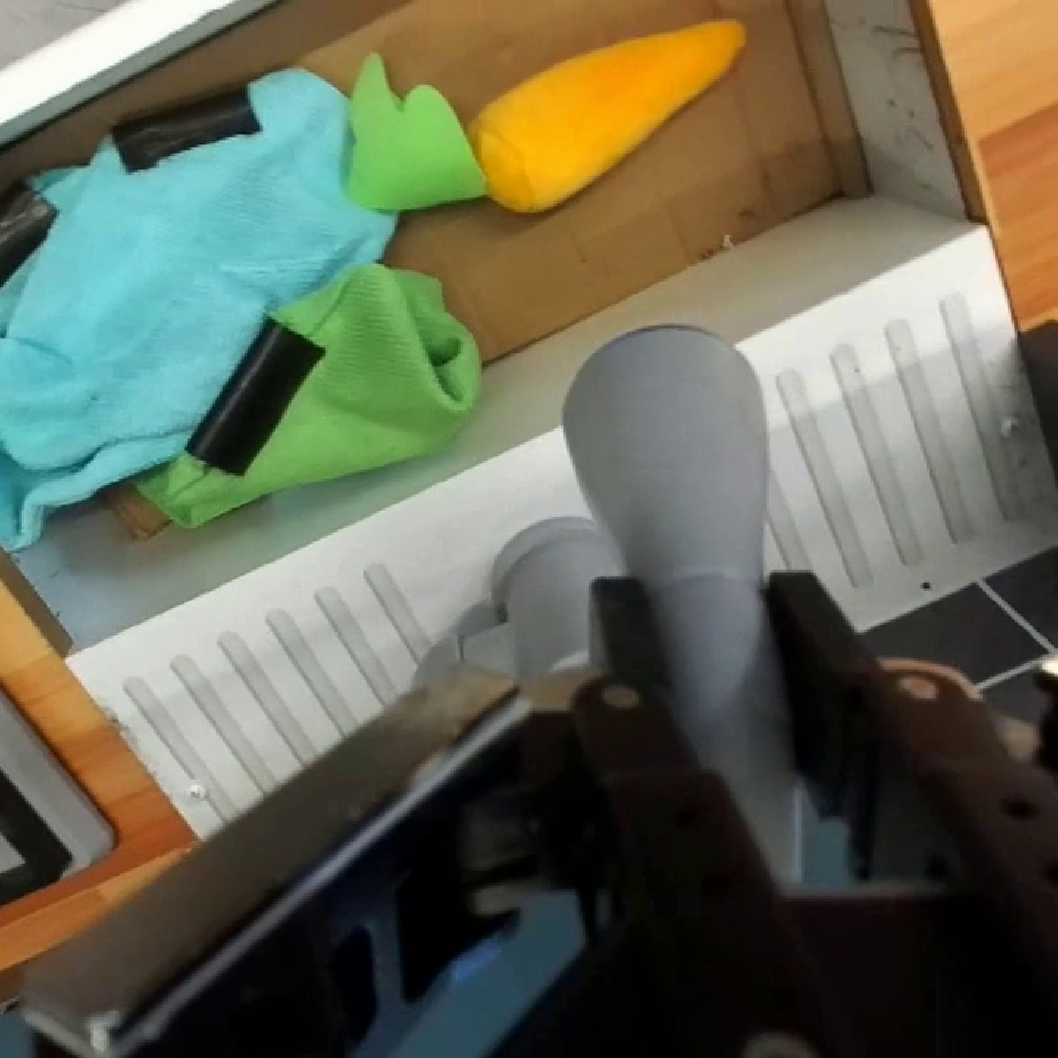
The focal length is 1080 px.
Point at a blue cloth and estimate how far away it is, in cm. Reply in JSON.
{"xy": [56, 391], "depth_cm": 34.9}
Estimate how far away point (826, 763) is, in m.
0.14
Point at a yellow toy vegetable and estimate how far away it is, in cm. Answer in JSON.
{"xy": [578, 115], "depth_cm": 36.1}
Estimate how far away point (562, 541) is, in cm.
35.4
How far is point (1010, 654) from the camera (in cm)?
34.5
